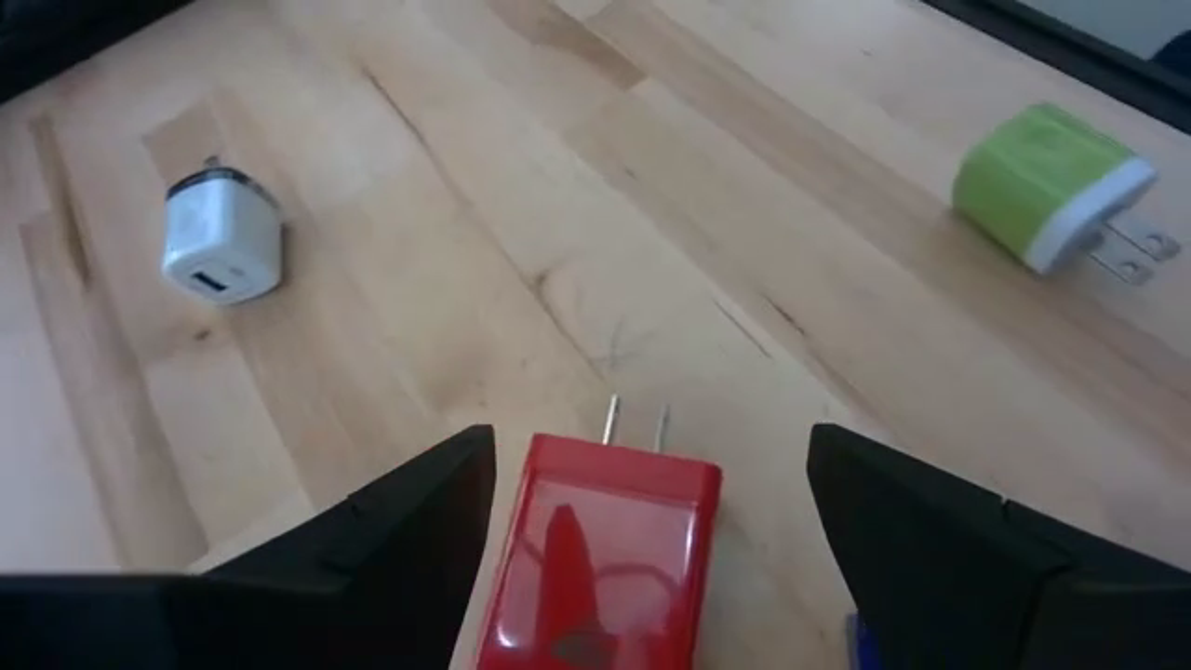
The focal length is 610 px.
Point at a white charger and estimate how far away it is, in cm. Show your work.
Pixel: (220, 237)
Endpoints: (223, 166), (223, 304)
Size in the image = 304 - 166 = 138 px
True size ≈ 4.6 cm
Depth = focal length · true size / size in the image = 610 · 4.6 / 138 = 20.3 cm
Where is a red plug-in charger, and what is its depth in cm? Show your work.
Pixel: (596, 557)
Endpoints: (509, 527), (710, 558)
Size in the image = √((710 - 509)² + (558 - 527)²) = 203 px
True size ≈ 4.4 cm
Depth = focal length · true size / size in the image = 610 · 4.4 / 203 = 13.2 cm
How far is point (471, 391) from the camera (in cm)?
18.0
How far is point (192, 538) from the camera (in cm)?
17.2
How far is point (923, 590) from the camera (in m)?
0.075
